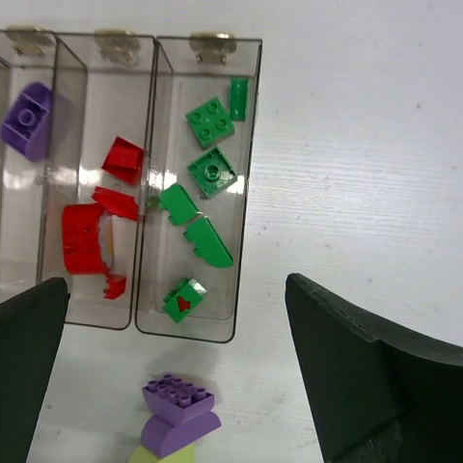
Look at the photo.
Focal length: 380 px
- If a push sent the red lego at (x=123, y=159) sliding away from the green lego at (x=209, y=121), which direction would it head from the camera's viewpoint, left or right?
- Left.
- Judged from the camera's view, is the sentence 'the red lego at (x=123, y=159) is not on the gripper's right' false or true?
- True.
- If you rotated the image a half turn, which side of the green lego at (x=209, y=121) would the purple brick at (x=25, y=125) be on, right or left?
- Right.
